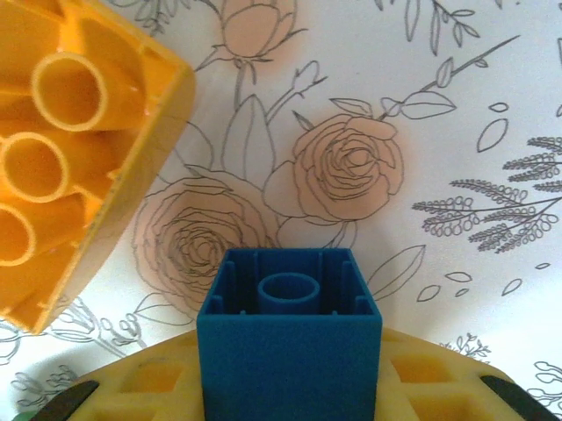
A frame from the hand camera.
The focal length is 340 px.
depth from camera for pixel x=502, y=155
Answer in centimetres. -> 8.0 cm.
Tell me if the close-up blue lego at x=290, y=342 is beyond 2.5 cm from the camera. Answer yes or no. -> Yes.
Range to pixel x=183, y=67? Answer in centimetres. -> 5.6 cm.
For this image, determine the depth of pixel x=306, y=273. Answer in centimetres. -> 8.6 cm.
